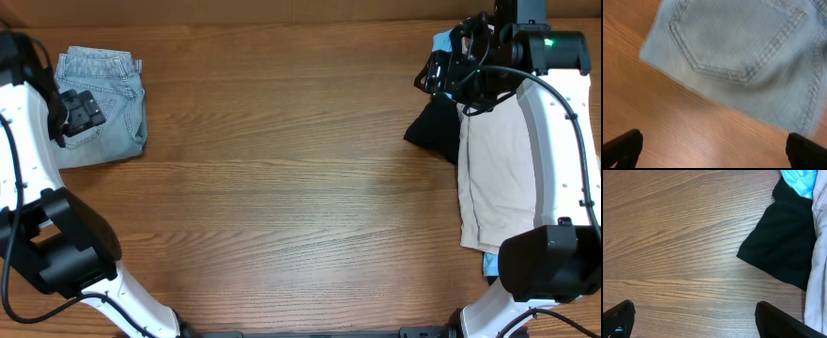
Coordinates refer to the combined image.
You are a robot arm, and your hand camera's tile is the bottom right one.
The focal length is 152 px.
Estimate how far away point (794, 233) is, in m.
0.25
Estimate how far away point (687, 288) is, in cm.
35.6
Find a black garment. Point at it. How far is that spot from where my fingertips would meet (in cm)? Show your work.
Where the fingertips would meet: pixel (694, 308), depth ≈ 9.5 cm
Black garment: pixel (779, 244), depth ≈ 26.2 cm
Ahead = object depth − fingertip depth = 26.2 − 9.5 = 16.7 cm
Right of the fingertips ≈ 14.9 cm
Down from the fingertips ≈ -5.0 cm
Distance = √(ahead² + right² + down²) = √(16.7² + 14.9² + (-5.0)²) = 22.9 cm
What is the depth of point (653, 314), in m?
0.40
